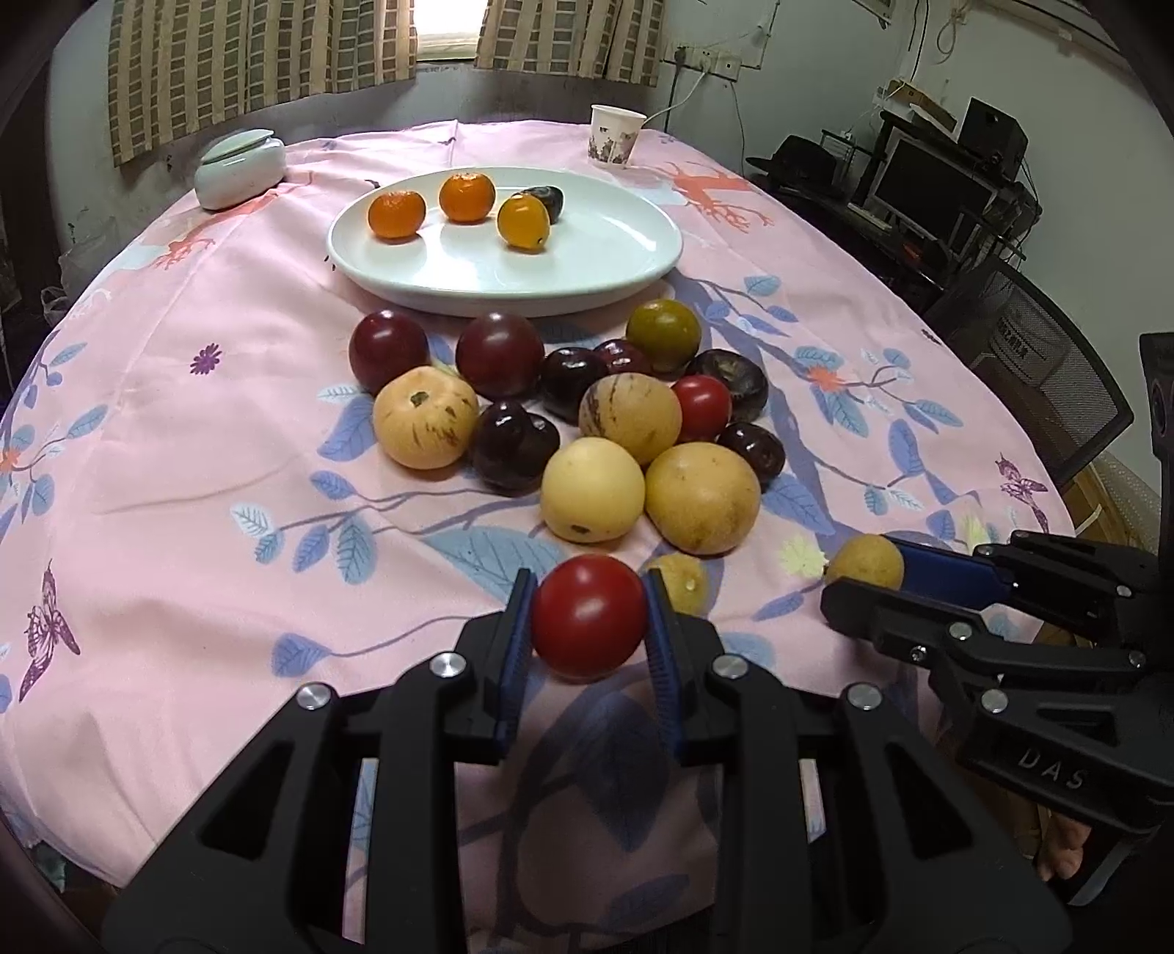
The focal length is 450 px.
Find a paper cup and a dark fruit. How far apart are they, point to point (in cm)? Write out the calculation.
Paper cup: pixel (613, 127), depth: about 44.9 cm
Dark fruit: pixel (511, 445), depth: about 16.2 cm
Difference across the image: about 42.1 cm
Depth difference = 44.9 - 16.2 = 28.7 cm
Distance = sqrt(difference across the image^2 + depth difference^2) = sqrt(42.1^2 + 28.7^2) = 51.0 cm
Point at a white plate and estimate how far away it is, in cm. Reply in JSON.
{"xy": [609, 243], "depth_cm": 32.6}
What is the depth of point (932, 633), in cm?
9.0
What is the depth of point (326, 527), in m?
0.15
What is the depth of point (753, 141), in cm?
113.0
